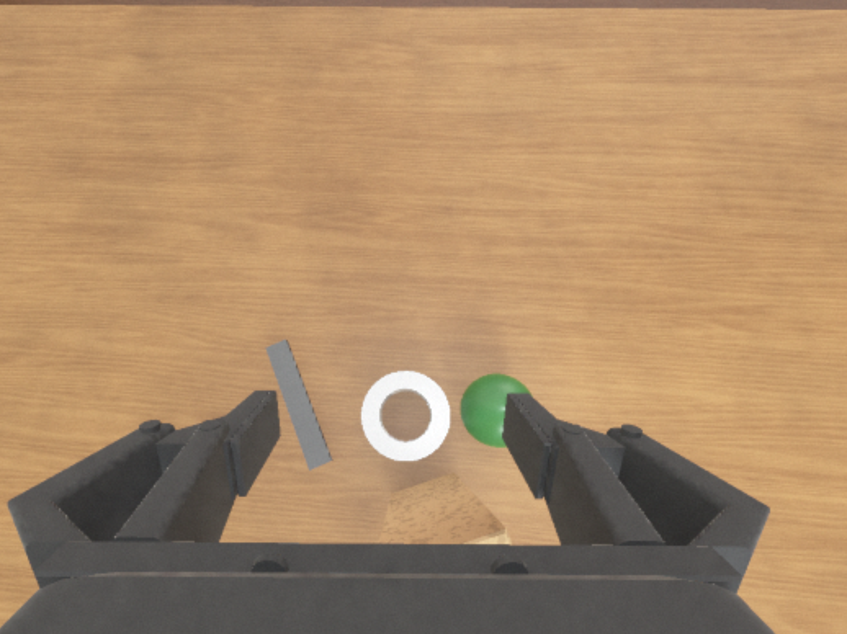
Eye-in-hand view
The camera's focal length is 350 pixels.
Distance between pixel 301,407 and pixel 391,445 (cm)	6.5 centimetres
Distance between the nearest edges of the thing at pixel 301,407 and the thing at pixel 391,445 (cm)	2.8 centimetres
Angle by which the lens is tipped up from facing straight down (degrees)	18 degrees
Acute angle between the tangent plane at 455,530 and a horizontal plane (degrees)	90 degrees
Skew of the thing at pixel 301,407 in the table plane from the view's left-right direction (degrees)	65 degrees
